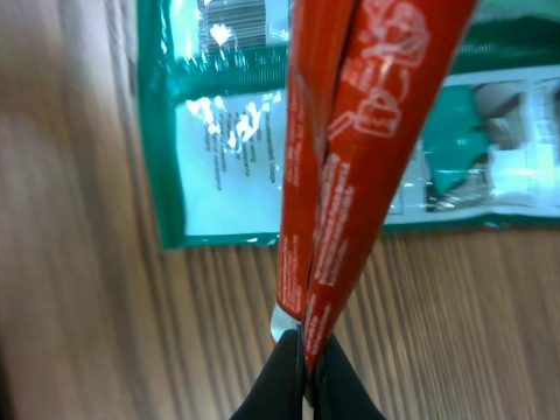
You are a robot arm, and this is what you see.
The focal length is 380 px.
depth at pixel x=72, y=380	21 centimeters
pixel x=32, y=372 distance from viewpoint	22 centimeters
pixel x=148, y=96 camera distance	18 centimeters
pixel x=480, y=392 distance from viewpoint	15 centimeters
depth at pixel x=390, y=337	16 centimeters
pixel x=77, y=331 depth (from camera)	21 centimeters
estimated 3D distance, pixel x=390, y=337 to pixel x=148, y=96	15 centimeters
